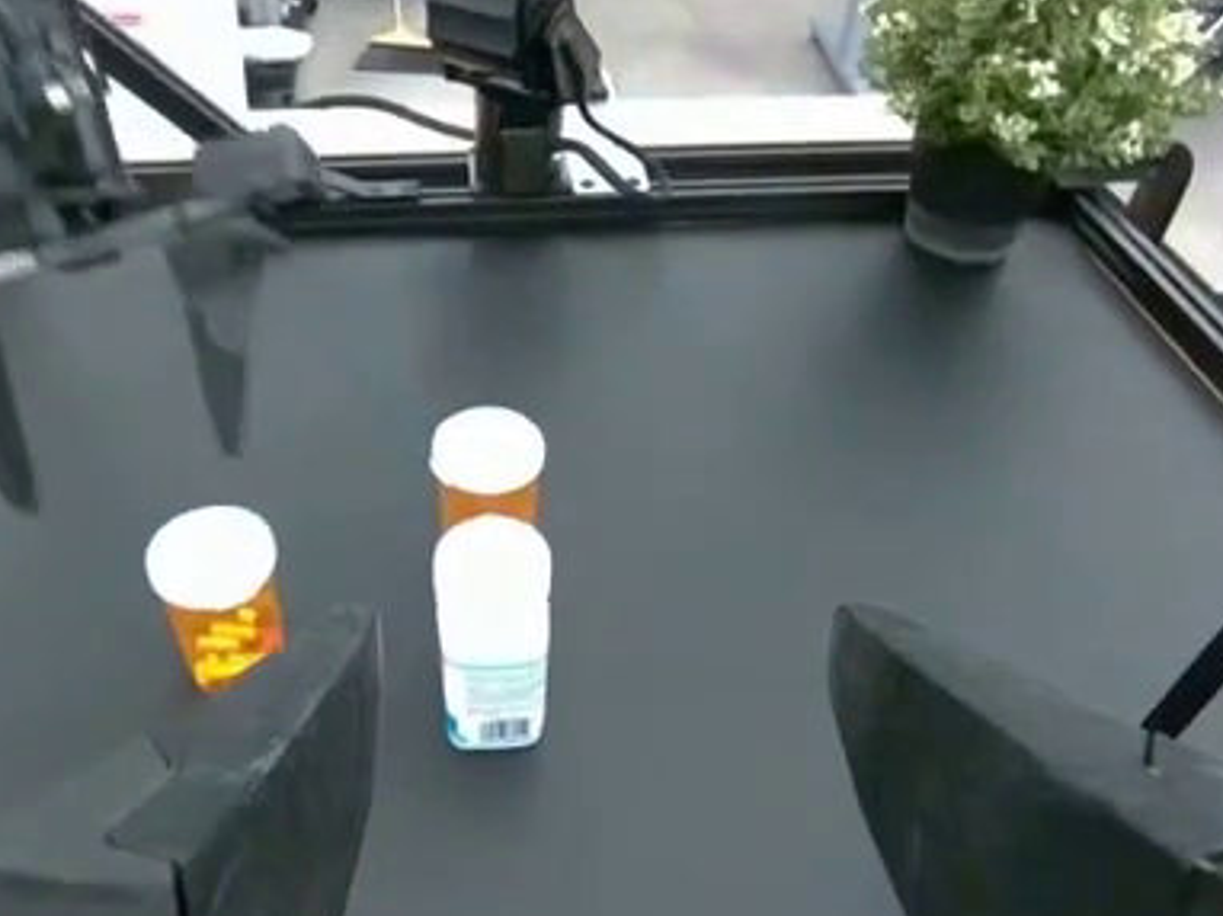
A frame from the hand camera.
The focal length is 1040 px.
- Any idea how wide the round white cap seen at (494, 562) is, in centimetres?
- 3.9 centimeters
